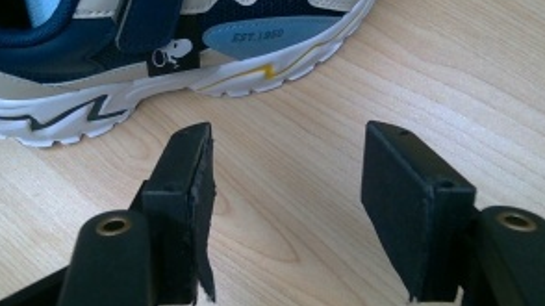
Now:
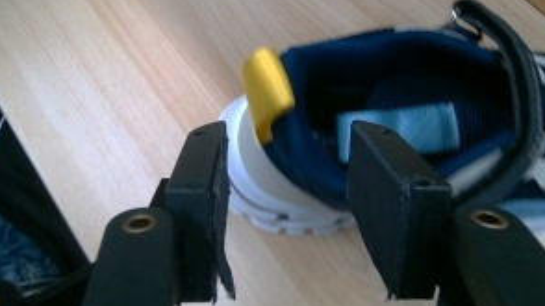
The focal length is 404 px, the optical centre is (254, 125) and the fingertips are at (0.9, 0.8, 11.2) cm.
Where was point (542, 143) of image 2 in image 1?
out of view
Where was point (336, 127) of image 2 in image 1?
[25, 1]
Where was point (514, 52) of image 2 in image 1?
out of view
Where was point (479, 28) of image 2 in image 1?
out of view
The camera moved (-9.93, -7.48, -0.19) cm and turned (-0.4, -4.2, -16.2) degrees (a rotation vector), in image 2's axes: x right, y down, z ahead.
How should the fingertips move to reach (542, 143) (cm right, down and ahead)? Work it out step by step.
Same point in image 1: out of view, so can't triangulate
Depth ~ 16.0 cm
Right of the camera = (x - centre x) * depth / focal length = (542 - 254) * 16.0 / 404 = 11.4 cm
Down from the camera = (y - centre y) * depth / focal length = (143 - 125) * 16.0 / 404 = 0.7 cm
Offset = (right, down, depth) - fingertips = (11.4, 0.7, 16.0) - (0.9, 0.8, 11.2) = (10.5, -0.1, 4.8) cm
Between the fingers? no
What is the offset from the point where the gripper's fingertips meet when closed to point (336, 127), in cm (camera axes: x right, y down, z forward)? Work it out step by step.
Same point in image 1: (25, 1)
Lens distortion: small
Without the rotation = (25, 1) rotated by (0.4, 4.2, 16.2) degrees = (104, -51)
Shift in x = 104 - 336 = -232 px
Pixels from centre = 104 - 254 = -150 px
Depth = (focal length * move right - pixels from centre * move ahead) / shift = (404 * (-9.93) - (-150) * (-0.19)) / (-232) = (-4011.72 - 28.5) / (-232) = -4040.22 / (-232) = 17.4 cm
Right of the camera = (x - centre x) * depth / focal length = (336 - 254) * 17.4 / 404 = 3.5 cm
Down from the camera = (y - centre y) * depth / focal length = (127 - 125) * 17.4 / 404 = 0.1 cm
Offset = (right, down, depth) - fingertips = (3.5, 0.1, 17.4) - (0.9, 0.8, 11.2) = (2.6, -0.7, 6.2) cm
Between the fingers? no
